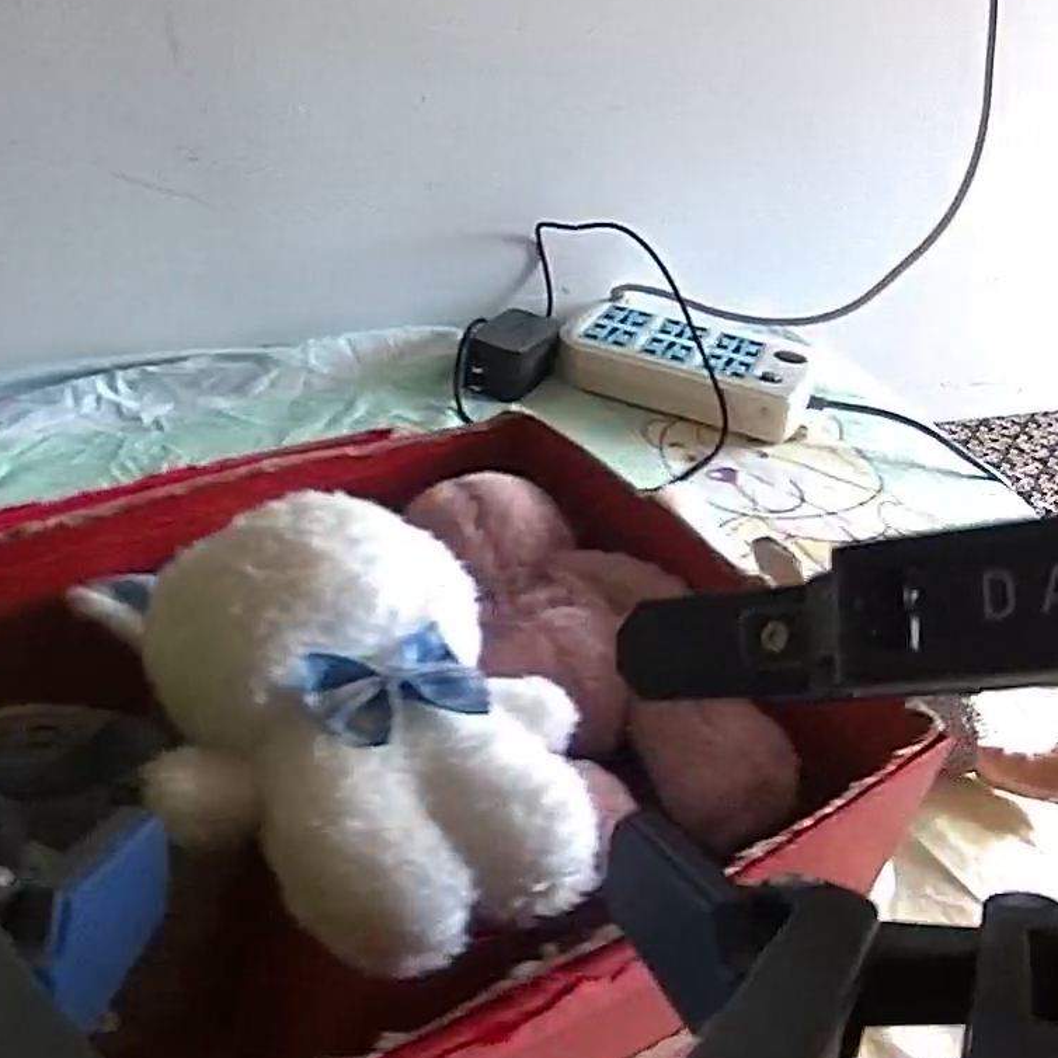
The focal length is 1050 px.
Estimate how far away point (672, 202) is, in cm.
74.1
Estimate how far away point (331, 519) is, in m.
0.239
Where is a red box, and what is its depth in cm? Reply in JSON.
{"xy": [580, 1032], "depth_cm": 19.7}
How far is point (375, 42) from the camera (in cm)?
59.9
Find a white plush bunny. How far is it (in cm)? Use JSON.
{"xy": [409, 792], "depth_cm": 21.6}
